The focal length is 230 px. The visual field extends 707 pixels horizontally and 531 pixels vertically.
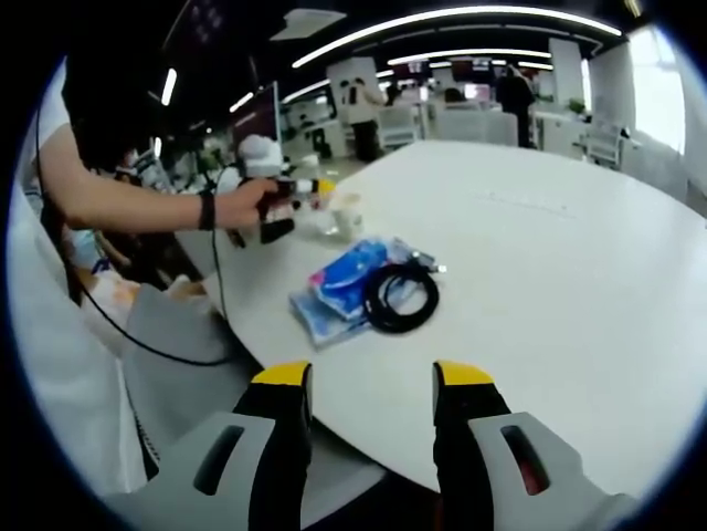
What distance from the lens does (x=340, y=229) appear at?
0.458 m

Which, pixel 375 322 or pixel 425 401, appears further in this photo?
pixel 375 322

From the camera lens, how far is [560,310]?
0.234 meters

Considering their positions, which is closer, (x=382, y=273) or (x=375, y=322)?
(x=375, y=322)

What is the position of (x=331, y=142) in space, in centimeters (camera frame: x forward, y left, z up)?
(397.4, 61.1, 218.4)

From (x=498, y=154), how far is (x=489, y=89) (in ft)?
8.831

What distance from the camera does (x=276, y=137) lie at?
20.43 inches

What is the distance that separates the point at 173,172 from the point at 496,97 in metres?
5.139

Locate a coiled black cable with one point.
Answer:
[400,297]

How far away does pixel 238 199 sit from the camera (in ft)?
1.050

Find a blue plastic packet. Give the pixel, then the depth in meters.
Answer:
[337, 290], 0.319 meters

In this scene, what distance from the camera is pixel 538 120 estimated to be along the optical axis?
186.5 centimetres

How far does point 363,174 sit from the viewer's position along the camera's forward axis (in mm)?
809

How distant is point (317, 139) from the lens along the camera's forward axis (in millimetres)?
4111

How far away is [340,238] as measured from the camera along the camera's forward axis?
1.618 feet

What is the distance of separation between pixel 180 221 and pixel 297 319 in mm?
237

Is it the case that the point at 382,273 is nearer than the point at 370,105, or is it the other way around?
the point at 382,273

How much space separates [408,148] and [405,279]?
881 millimetres

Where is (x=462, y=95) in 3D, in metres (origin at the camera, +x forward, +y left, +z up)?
(2.067, -1.138, 1.902)
